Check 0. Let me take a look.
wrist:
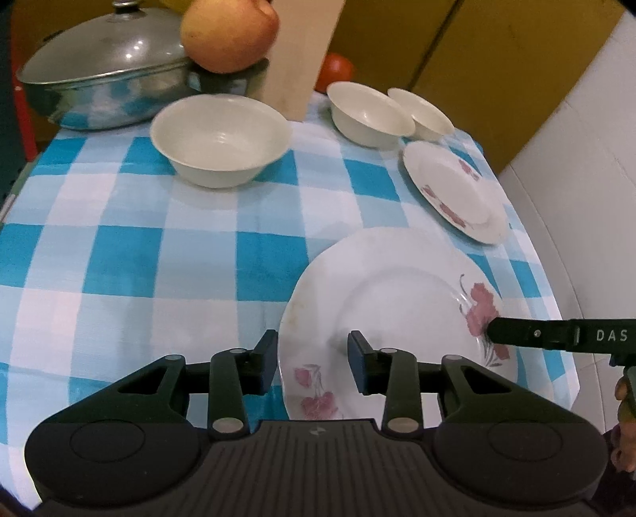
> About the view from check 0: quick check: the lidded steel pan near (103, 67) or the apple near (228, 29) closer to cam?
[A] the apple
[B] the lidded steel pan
A
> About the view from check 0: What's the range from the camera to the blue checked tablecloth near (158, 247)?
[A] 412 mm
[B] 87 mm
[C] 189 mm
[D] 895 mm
C
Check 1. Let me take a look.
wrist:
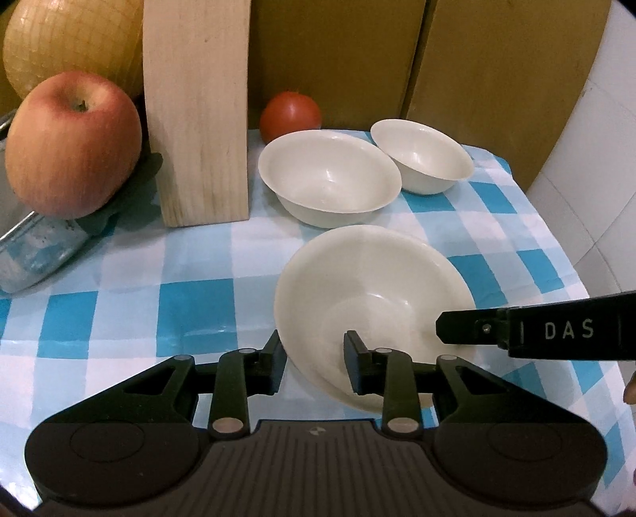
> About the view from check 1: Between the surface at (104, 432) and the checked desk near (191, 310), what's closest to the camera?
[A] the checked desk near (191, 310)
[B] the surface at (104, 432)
B
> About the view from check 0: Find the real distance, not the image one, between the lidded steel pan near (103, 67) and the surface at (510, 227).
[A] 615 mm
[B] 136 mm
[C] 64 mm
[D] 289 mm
A
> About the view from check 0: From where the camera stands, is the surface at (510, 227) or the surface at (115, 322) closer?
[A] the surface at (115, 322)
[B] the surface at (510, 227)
A
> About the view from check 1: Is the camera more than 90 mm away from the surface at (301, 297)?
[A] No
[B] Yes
B
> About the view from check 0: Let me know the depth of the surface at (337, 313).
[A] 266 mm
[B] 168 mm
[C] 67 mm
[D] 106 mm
B
